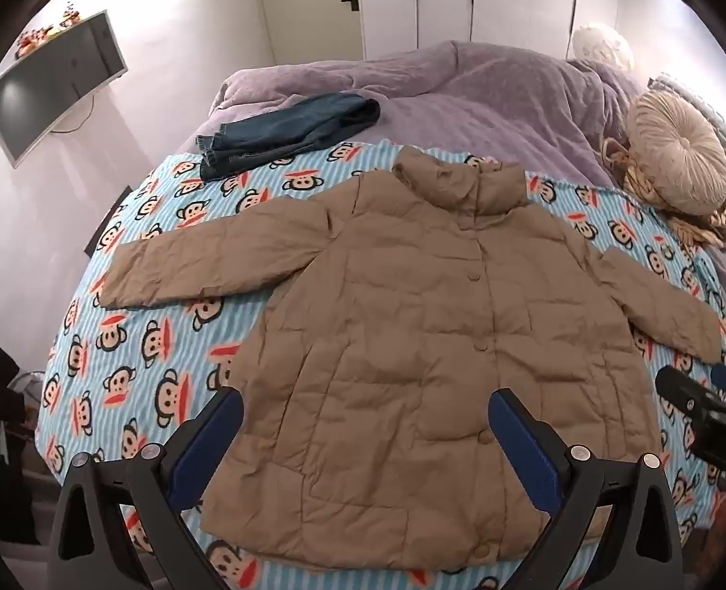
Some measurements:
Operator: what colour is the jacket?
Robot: the jacket is brown.
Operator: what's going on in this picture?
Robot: a robot's grippers reach toward a jacket spread out on a bed with a cartoon monkey sheet, with folded jeans and a purple-grey blanket behind it.
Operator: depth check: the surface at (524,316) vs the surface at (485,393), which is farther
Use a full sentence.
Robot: Ranking the surface at (524,316) and the surface at (485,393) by depth, the farther comes out as the surface at (524,316).
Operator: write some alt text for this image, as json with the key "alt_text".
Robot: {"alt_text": "a brown quilted jacket laid flat on a bed with a monkey-print sheet, with black gripper fingers in the foreground"}
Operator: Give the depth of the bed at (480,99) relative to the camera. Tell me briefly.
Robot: The scene depth at the bed at (480,99) is 729 mm.
